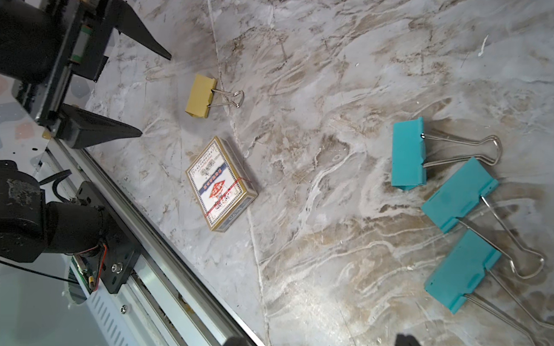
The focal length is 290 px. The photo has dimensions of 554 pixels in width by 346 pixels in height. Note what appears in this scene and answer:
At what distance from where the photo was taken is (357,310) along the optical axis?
223 mm

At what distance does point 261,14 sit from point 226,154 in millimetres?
183

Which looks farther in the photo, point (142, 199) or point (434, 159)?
point (142, 199)

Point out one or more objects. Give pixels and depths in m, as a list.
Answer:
- printed card pack (221, 183): 0.324 m

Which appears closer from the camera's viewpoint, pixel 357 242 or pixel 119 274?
pixel 357 242

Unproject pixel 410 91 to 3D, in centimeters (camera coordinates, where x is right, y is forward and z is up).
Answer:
(11.9, 24.2, 6.8)

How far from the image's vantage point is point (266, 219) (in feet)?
0.983

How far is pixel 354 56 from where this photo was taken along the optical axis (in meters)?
0.286

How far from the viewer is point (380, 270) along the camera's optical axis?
0.721 feet

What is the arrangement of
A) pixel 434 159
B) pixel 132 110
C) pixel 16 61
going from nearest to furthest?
pixel 434 159 → pixel 16 61 → pixel 132 110

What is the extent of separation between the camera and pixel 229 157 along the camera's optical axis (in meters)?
0.329

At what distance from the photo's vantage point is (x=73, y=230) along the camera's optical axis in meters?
0.417

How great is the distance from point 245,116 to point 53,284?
0.415 metres

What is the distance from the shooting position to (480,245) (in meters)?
0.172

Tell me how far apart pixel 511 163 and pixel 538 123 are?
0.104ft

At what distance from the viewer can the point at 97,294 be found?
0.429 m

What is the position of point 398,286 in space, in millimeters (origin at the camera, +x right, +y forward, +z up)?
(96, 209, -83)

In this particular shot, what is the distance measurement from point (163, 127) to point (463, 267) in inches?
16.41
